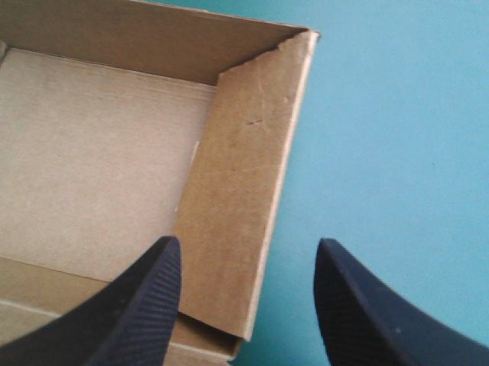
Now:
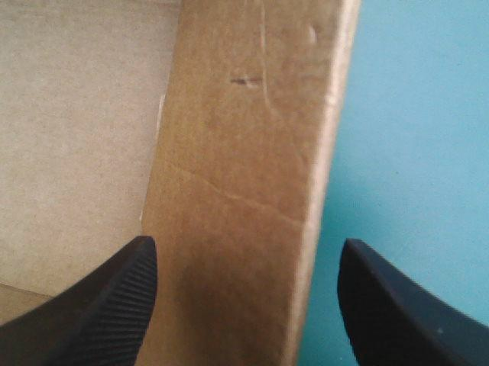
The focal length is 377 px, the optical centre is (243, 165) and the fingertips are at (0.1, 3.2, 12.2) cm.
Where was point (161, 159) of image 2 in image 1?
[195, 173]
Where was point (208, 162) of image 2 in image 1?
[229, 161]
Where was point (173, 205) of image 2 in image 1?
[205, 191]
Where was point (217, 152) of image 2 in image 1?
[236, 155]
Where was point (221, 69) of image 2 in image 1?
[239, 120]
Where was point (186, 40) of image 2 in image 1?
[216, 112]
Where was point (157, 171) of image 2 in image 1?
[191, 180]
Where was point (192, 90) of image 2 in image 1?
[220, 133]
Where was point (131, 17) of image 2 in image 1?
[176, 104]
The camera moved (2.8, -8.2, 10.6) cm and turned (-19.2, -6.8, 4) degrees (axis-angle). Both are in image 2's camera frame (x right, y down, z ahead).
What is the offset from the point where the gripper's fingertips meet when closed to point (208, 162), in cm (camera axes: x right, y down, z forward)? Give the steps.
Same point in image 1: (229, 161)
Lens distortion: small
Without the rotation = (229, 161) rotated by (19.2, 6.8, -4) degrees = (270, 28)
Disparity in y = 28 - 162 = -134 px
Pixels from centre = 28 - 165 = -137 px
Depth = (focal length * move down - pixels from centre * move ahead) / disparity = (377 * (-8.2) - (-137) * 10.6) / (-134) = (-3091.4 - (-1452.2)) / (-134) = -1639.2 / (-134) = 12.2 cm
Right of the camera = (x - centre x) * depth / focal length = (208 - 243) * 12.2 / 377 = -1.1 cm
Down from the camera = (y - centre y) * depth / focal length = (162 - 165) * 12.2 / 377 = -0.1 cm
Offset = (right, down, depth) - fingertips = (-1.1, -0.1, 12.2) - (0.1, 3.2, 12.2) = (-1.2, -3.3, 0.0) cm
Between the fingers? no
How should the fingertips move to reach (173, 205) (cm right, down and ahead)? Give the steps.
Same point in image 1: (205, 191)
Lens distortion: small
Without the rotation = (205, 191) rotated by (19.2, 6.8, -4) degrees = (247, 63)
Disparity in y = 63 - 205 = -142 px
Pixels from centre = 63 - 165 = -102 px
Depth = (focal length * move down - pixels from centre * move ahead) / disparity = (377 * (-8.2) - (-102) * 10.6) / (-142) = (-3091.4 - (-1081.2)) / (-142) = -2010.2 / (-142) = 14.2 cm
Right of the camera = (x - centre x) * depth / focal length = (173 - 243) * 14.2 / 377 = -2.6 cm
Down from the camera = (y - centre y) * depth / focal length = (205 - 165) * 14.2 / 377 = 1.5 cm
Offset = (right, down, depth) - fingertips = (-2.6, 1.5, 14.2) - (0.1, 3.2, 12.2) = (-2.7, -1.7, 2.0) cm
Between the fingers? no
